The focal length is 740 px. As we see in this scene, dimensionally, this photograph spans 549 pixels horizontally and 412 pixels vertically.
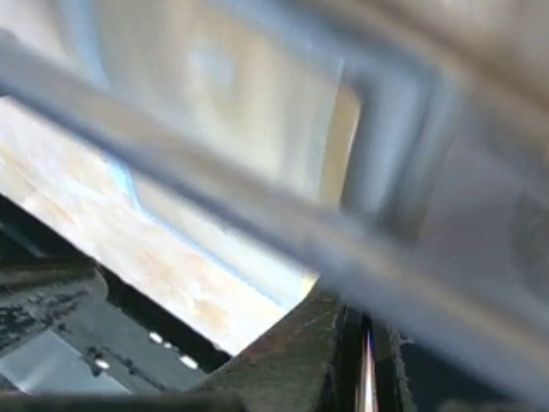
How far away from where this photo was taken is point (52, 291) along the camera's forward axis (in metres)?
0.14

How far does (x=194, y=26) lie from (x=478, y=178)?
6.0 cm

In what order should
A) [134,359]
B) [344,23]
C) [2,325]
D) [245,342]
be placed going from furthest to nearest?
1. [134,359]
2. [245,342]
3. [2,325]
4. [344,23]

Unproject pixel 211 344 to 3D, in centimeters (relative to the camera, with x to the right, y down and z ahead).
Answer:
(-2.3, 5.4, 30.4)

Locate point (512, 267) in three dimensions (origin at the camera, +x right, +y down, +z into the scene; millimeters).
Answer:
(40, 11, 123)

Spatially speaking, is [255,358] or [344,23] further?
[344,23]

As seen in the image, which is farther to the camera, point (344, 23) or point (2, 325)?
point (2, 325)

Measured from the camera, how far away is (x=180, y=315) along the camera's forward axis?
0.29 metres

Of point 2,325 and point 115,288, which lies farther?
point 115,288

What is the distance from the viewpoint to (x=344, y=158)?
134 millimetres

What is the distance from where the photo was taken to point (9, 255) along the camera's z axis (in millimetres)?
384

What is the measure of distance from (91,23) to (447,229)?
0.299ft

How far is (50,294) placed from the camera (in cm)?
13.9

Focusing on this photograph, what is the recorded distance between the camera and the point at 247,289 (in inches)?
8.82

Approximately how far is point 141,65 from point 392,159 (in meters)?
0.07

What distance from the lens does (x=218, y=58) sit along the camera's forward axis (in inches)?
5.49

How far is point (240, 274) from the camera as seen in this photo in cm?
22.0

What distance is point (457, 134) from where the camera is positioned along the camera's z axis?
11.0 cm

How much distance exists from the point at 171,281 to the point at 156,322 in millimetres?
67

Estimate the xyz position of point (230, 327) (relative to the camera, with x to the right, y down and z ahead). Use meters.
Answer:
(-0.014, 0.041, 0.260)

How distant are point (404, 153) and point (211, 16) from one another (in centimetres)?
4.3

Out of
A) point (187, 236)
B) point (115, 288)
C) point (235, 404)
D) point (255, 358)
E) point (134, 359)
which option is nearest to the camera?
point (235, 404)
